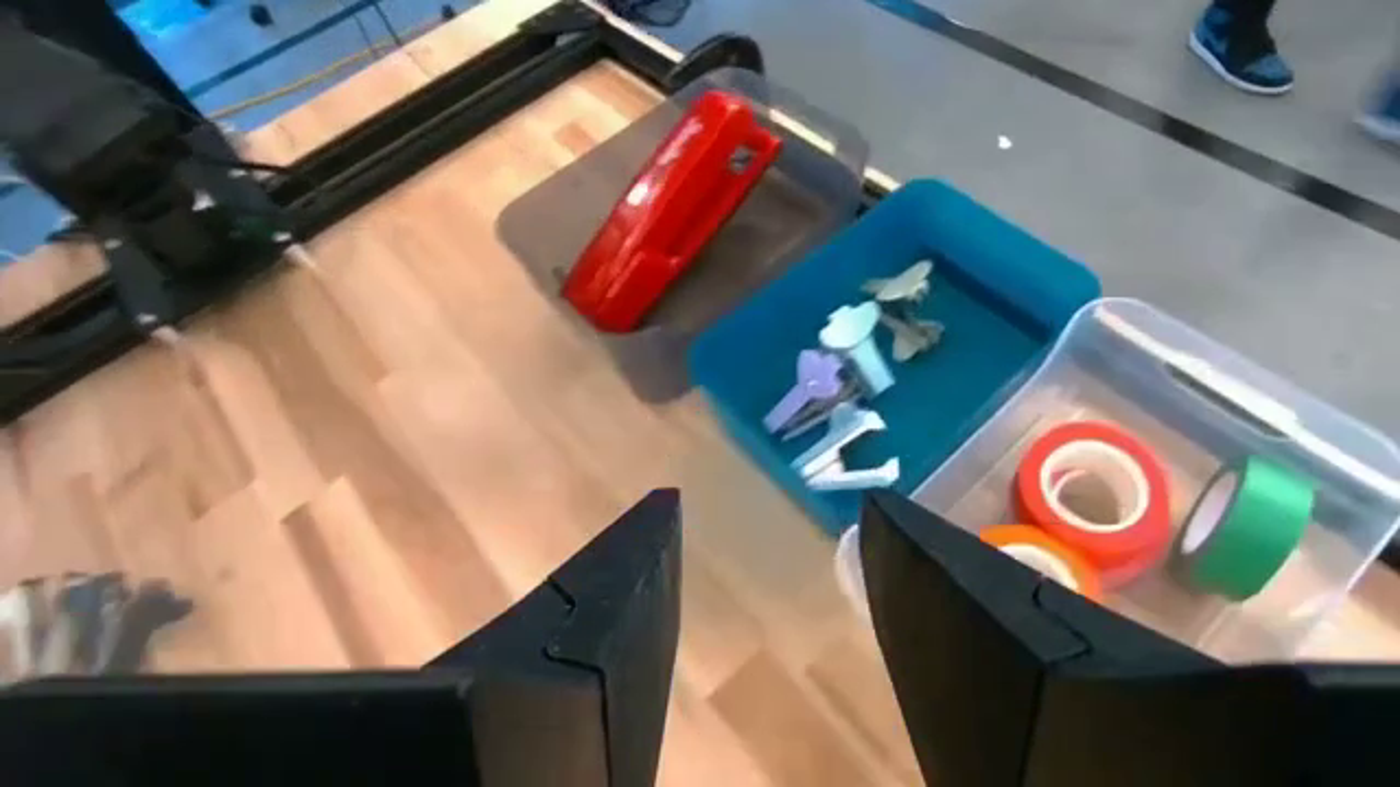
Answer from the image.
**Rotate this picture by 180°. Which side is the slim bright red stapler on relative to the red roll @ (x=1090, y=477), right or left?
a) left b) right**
b) right

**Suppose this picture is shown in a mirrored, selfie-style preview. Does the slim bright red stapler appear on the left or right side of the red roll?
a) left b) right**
b) right

